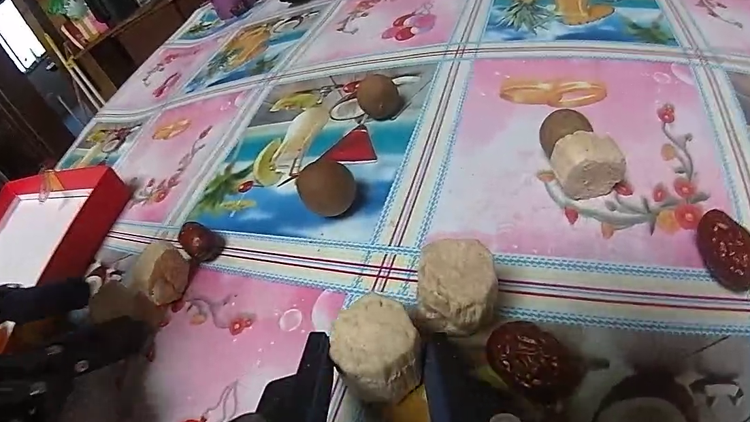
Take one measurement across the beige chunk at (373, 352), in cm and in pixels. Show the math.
True span ≈ 2.3 cm
Edges: (342, 371), (414, 328)
Apparent span = √((414 − 342)² + (371 − 328)²) = 84 px
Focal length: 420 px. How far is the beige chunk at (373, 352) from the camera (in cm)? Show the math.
Distance = focal length × true span ÷ apparent span = 420 × 2.3 ÷ 84 = 11.5 cm
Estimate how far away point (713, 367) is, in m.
0.091
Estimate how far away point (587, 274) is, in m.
0.127
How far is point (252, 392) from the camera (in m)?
0.142
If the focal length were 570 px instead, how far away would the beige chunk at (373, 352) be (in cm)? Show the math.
Distance = focal length × true span ÷ apparent span = 570 × 2.3 ÷ 84 = 15.6 cm
